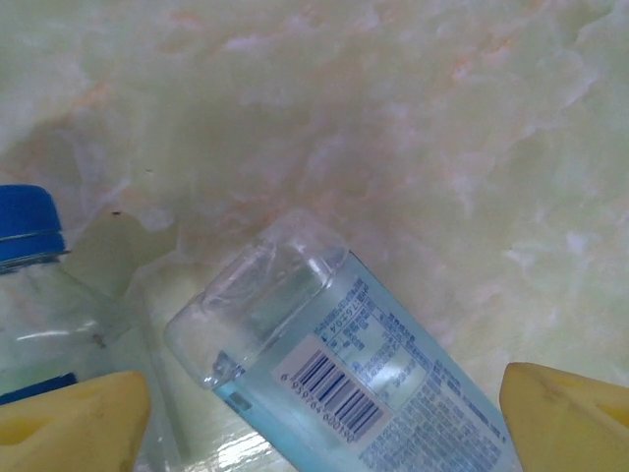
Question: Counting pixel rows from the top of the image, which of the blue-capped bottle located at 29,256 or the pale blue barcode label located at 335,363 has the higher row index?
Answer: the pale blue barcode label

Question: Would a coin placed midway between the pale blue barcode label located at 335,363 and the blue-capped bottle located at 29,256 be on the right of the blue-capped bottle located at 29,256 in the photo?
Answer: yes

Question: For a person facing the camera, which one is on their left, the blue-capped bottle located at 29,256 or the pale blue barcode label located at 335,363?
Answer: the pale blue barcode label

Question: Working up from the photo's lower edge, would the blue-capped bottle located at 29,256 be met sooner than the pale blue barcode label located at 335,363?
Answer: no

